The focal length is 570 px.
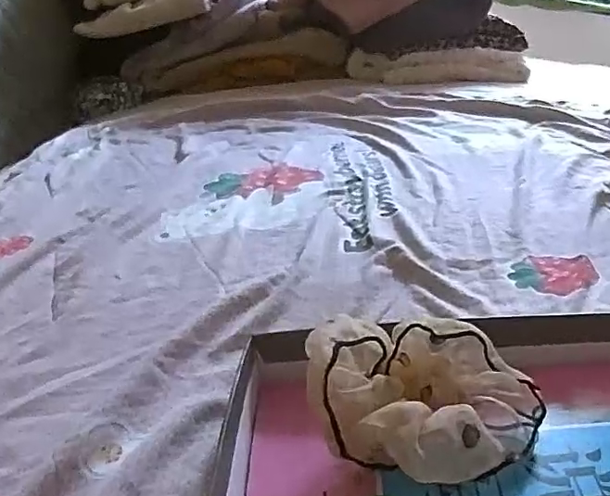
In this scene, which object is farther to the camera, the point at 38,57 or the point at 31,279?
the point at 38,57

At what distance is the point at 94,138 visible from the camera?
0.829 metres

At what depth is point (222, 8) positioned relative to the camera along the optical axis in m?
1.150

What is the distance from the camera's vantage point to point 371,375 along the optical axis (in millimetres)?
223

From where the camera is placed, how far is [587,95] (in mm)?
981

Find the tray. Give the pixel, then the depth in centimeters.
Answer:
(223,464), 21.5 centimeters

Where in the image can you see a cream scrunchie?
(424, 400)

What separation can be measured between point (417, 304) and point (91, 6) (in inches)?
43.78

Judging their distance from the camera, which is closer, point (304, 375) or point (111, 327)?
point (304, 375)

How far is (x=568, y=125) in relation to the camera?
2.312ft

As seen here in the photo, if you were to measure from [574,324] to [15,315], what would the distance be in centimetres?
38.2

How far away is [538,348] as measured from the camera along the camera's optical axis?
283 millimetres

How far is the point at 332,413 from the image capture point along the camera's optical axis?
0.204 metres

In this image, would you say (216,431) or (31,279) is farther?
(31,279)

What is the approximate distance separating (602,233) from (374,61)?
0.798 metres

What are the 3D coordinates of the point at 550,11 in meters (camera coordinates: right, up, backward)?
(1.092, 1.238, -2.500)

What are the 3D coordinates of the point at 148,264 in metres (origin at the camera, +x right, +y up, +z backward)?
(-0.121, -0.008, -0.432)

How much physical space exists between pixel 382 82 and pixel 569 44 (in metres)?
1.936

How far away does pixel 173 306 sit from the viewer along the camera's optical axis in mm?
374
